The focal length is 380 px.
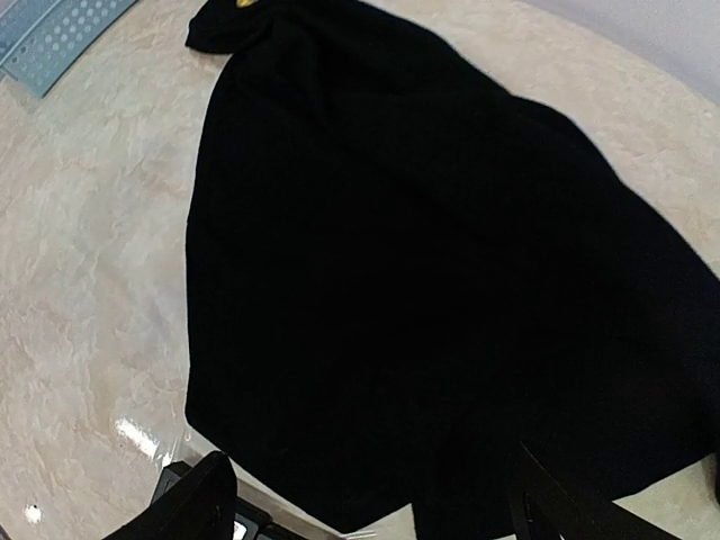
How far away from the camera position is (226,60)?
296 mm

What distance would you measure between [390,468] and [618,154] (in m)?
0.272

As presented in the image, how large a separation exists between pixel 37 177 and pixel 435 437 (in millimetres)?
429

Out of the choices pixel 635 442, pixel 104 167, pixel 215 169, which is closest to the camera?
pixel 635 442

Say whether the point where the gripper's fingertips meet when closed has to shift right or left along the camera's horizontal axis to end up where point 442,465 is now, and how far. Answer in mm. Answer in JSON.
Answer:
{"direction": "right", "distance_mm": 42}

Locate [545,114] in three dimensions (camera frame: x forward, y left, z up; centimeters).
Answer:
(21.5, -11.8, 10.0)

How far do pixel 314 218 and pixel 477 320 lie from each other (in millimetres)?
115

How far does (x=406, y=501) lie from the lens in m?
0.187

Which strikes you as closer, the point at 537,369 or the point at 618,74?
the point at 537,369

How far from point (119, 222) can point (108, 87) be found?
178 millimetres

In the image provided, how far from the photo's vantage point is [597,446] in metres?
0.184

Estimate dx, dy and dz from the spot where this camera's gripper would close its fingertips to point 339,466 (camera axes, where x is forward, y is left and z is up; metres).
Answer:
(0.097, 0.014, -0.055)

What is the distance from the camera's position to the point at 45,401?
22.5cm

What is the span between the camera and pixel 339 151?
24.2 centimetres

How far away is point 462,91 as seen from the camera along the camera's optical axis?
21.7 centimetres

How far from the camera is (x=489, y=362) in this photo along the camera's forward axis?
0.201m

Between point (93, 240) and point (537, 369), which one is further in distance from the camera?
point (93, 240)

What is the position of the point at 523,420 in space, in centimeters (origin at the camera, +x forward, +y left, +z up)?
(19.1, -9.0, -8.4)

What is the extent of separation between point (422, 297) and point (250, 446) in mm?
131

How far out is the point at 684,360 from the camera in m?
0.189

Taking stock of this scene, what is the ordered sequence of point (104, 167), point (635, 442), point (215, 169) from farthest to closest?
point (104, 167) > point (215, 169) > point (635, 442)

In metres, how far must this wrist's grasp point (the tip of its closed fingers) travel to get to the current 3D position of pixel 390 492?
0.116

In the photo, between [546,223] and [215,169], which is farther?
[215,169]

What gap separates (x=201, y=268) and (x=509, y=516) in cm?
24.3

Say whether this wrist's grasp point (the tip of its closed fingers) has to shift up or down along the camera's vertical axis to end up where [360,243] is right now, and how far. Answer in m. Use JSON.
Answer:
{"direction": "up", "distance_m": 0.068}

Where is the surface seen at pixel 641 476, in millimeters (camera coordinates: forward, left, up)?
(177, -181, -134)

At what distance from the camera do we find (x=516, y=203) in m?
0.213
